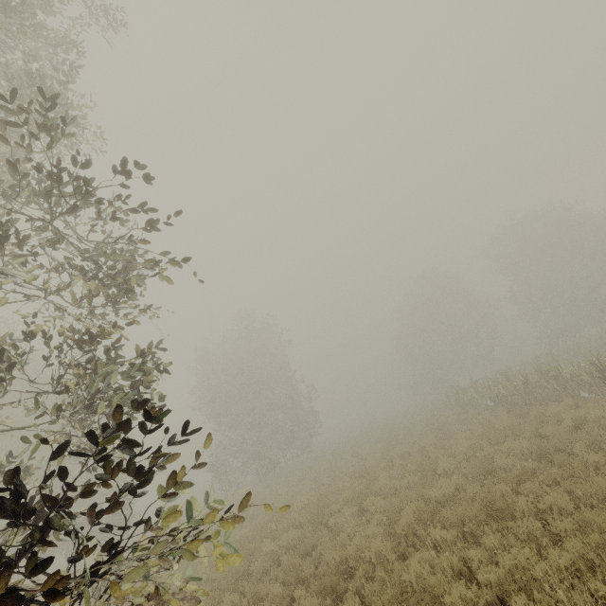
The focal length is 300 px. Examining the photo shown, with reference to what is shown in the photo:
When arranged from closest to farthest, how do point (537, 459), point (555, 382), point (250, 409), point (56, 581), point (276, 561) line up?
point (56, 581), point (537, 459), point (276, 561), point (555, 382), point (250, 409)

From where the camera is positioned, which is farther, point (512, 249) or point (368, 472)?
point (512, 249)

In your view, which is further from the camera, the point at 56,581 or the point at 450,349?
the point at 450,349

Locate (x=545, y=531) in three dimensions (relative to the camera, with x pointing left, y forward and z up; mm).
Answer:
(-4418, 5512, -4160)

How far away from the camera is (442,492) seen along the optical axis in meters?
7.93

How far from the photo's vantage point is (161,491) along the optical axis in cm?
289

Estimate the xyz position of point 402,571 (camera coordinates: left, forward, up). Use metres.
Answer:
(-1.80, 5.47, -4.84)

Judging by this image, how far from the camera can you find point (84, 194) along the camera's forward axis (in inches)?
157

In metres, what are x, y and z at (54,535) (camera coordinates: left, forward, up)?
(3.23, 3.94, -3.02)

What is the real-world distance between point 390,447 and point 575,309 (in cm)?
3307

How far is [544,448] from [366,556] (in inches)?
221

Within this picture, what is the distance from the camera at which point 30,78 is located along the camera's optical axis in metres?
6.47

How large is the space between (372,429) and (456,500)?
2993cm

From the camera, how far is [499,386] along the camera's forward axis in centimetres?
1711

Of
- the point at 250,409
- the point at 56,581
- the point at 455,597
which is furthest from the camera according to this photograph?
the point at 250,409

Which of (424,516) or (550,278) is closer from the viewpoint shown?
(424,516)

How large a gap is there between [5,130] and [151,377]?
369 cm

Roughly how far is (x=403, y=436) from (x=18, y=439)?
77.4 ft
